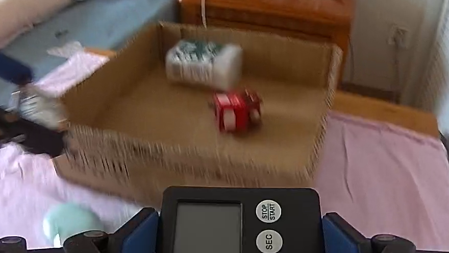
Would a line sliding down from the top of the photo reach the black digital timer before the red toy engine?
(A) yes
(B) no
B
First claim: the red toy engine is not nearer the camera than the black digital timer. Second claim: the black digital timer is not nearer the camera than the red toy engine. Which is mistaken, the first claim or the second claim?
(A) the first claim
(B) the second claim
B
If a cord tied at the lens exactly reached the black digital timer, would it be too short for the red toy engine?
(A) no
(B) yes
B
